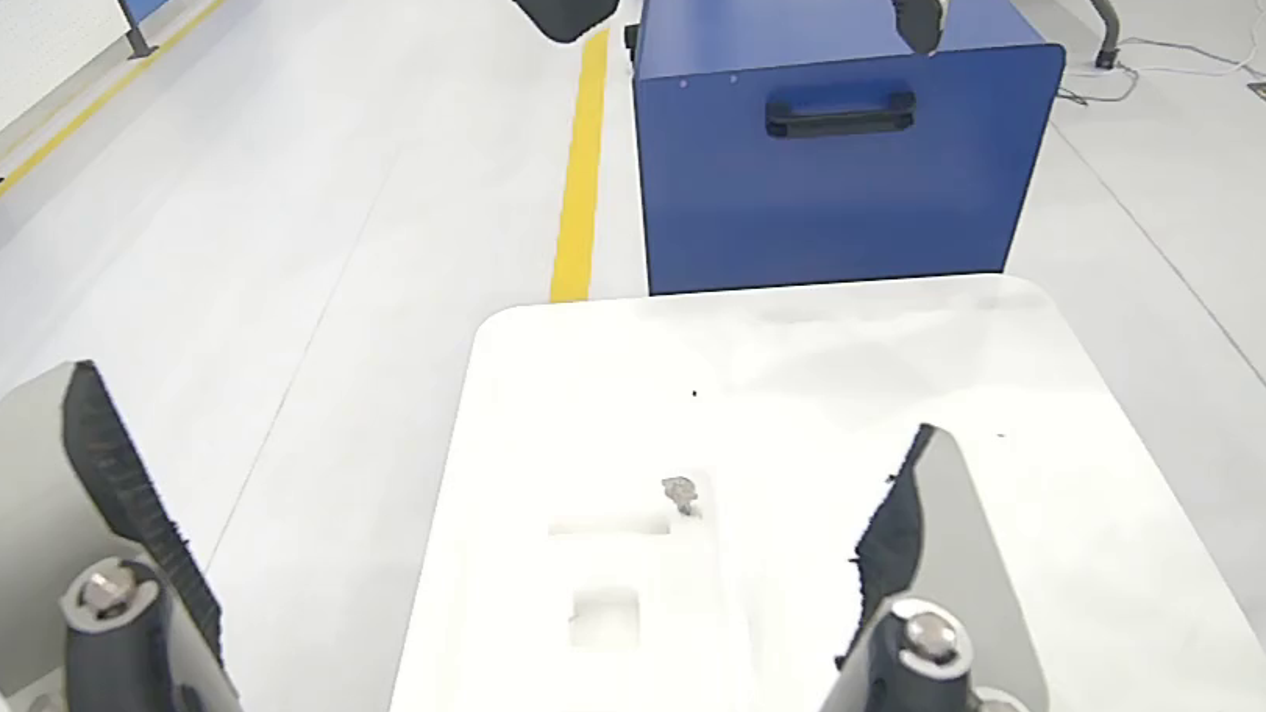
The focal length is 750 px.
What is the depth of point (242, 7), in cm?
426.2
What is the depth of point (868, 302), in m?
0.78
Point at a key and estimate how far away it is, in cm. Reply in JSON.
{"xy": [682, 487], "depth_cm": 61.1}
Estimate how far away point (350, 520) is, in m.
1.47
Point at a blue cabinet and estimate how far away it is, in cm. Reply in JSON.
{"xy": [831, 145], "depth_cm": 76.6}
